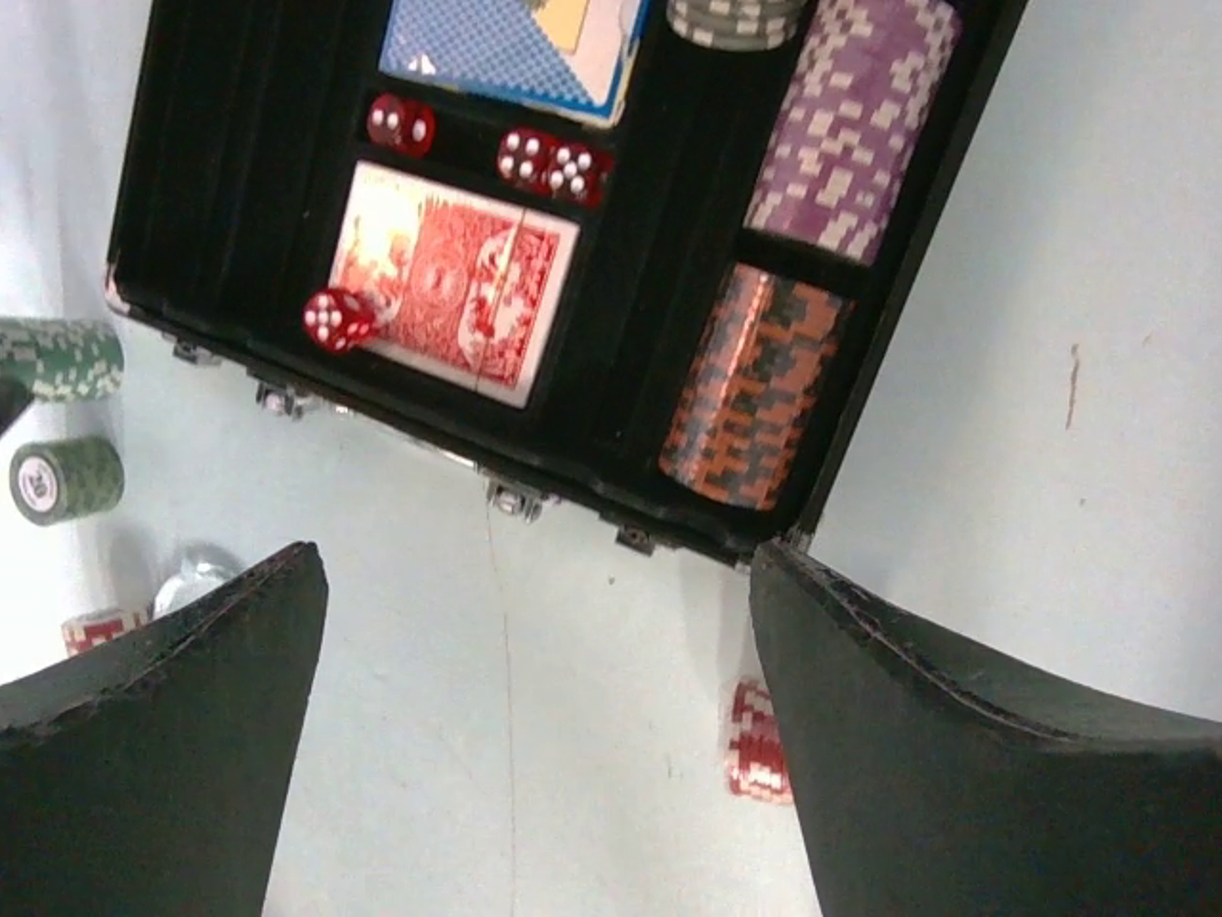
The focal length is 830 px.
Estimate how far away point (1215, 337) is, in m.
0.236
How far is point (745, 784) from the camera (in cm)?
27.0
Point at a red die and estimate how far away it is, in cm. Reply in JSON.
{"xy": [398, 119], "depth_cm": 29.0}
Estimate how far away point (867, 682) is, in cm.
9.4
